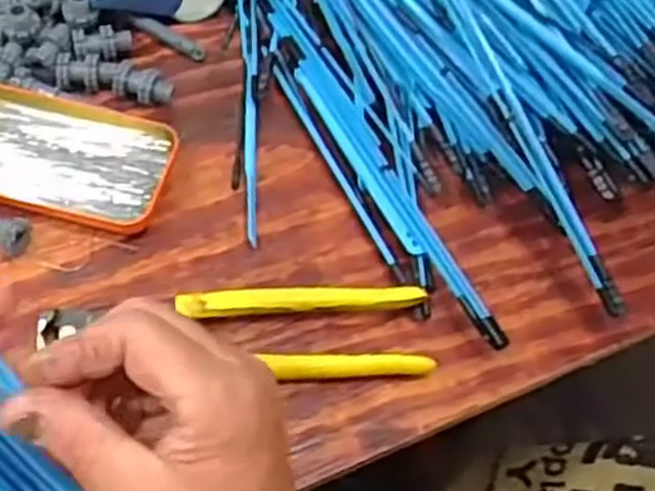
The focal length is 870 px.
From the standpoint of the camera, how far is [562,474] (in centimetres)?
85.7

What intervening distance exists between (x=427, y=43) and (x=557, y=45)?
0.075 meters

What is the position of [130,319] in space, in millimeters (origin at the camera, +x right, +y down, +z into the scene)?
(-71, 26, 307)

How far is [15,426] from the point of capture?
0.984ft

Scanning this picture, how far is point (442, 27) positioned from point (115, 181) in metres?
0.221

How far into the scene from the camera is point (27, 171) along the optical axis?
20.58 inches

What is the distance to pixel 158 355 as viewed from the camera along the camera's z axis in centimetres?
30.1

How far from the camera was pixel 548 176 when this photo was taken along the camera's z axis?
50.8 cm

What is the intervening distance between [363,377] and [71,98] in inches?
9.99

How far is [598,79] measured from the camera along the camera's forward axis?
1.678 ft

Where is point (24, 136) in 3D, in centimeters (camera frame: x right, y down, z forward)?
(-19.5, -7.0, 53.6)

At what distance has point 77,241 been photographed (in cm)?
50.1

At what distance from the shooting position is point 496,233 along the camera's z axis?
532mm

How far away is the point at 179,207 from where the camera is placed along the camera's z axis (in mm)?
521

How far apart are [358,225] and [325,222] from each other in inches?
0.77

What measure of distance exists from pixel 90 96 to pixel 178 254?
13.9cm

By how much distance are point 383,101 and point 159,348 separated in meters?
0.287

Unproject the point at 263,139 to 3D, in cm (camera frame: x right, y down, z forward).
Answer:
(-4.3, -7.1, 56.3)
